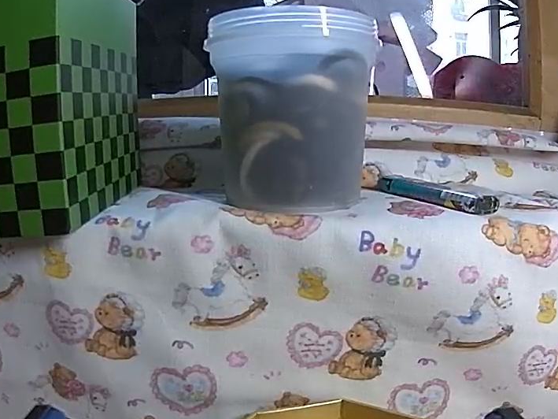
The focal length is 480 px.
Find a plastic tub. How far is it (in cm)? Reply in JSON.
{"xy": [294, 67], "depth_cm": 22.1}
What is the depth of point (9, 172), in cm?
19.8
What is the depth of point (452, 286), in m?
0.228
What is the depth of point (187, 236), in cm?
23.0
